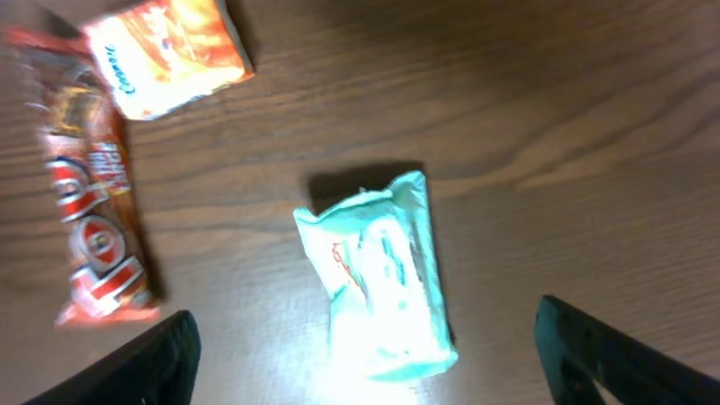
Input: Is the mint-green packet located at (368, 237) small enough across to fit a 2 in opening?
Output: no
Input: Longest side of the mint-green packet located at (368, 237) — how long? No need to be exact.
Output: 5 in
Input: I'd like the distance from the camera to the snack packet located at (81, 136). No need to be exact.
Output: 8 in
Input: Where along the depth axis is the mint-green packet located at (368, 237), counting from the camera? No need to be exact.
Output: 8 in
